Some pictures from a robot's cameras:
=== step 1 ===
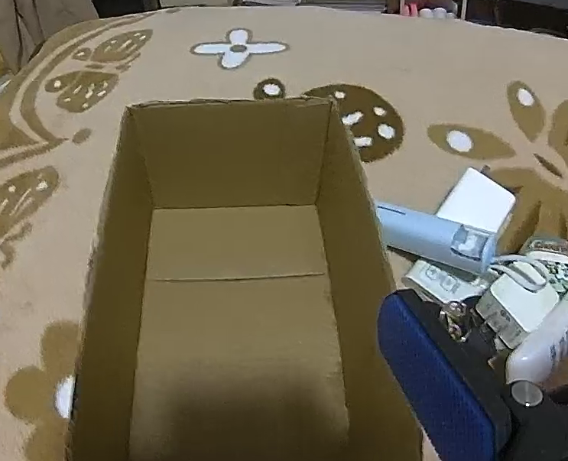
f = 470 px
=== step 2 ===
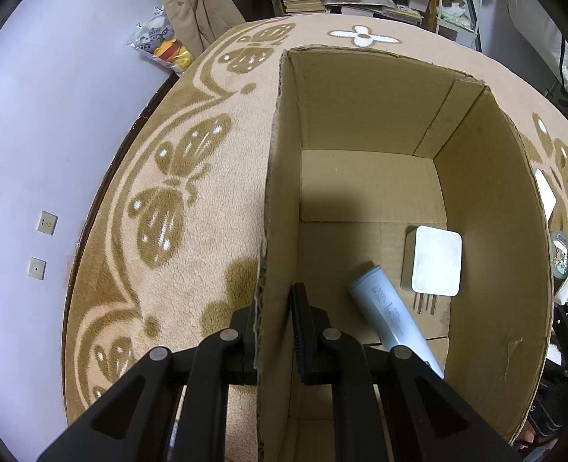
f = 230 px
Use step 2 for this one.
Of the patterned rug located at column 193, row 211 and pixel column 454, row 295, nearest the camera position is pixel column 454, row 295.
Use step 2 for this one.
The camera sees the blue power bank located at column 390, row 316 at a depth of 5.3 in.
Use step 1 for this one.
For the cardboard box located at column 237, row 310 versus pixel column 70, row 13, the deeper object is pixel column 70, row 13.
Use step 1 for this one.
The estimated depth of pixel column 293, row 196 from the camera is 15.0 in.
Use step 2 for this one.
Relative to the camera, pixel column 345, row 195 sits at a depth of 7.3 in.
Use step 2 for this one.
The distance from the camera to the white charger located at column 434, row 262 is 5.6 in.
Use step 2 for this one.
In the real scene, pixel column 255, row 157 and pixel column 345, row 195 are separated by 3.8 in, point to point.
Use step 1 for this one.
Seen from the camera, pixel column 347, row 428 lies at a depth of 11.1 in.
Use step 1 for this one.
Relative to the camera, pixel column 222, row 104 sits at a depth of 11.9 in.
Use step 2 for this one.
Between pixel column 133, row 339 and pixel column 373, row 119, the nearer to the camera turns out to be pixel column 373, row 119.
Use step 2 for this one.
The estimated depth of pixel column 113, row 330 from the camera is 8.0 in.
